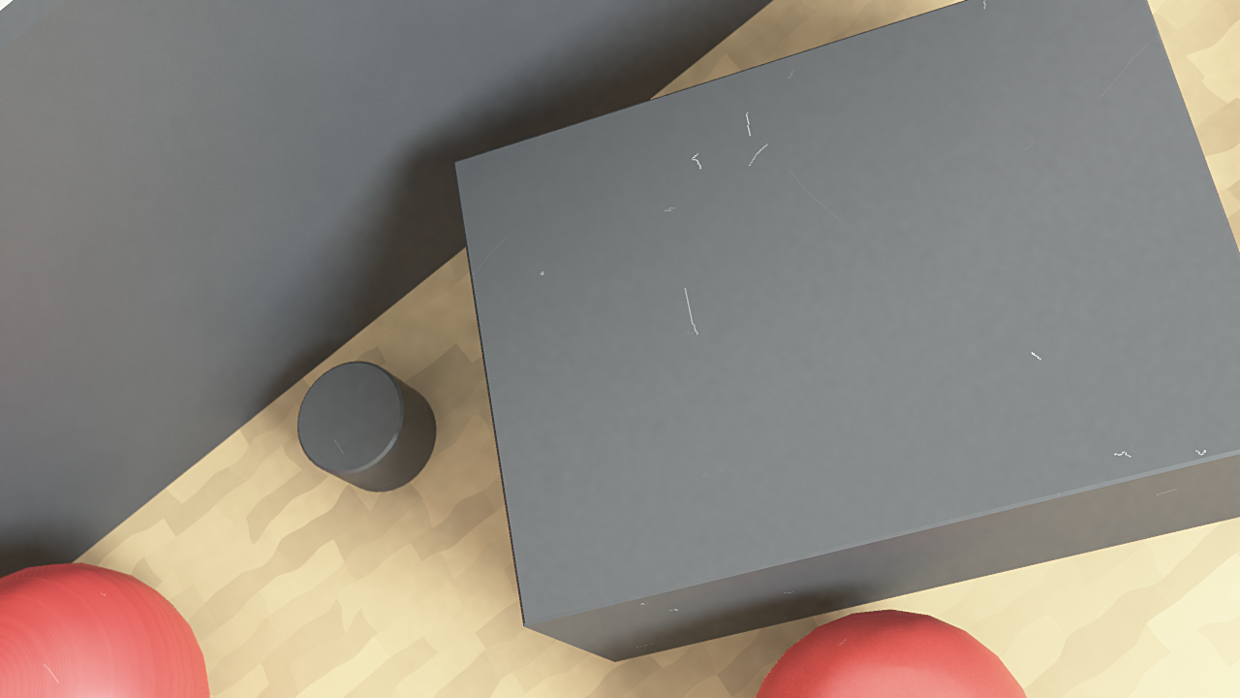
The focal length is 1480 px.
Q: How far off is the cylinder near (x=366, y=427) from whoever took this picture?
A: approx. 41.5 cm
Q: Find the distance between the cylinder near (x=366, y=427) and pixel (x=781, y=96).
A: approx. 15.0 cm
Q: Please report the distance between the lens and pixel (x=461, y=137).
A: approx. 40.9 cm
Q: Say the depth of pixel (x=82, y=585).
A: approx. 39.0 cm
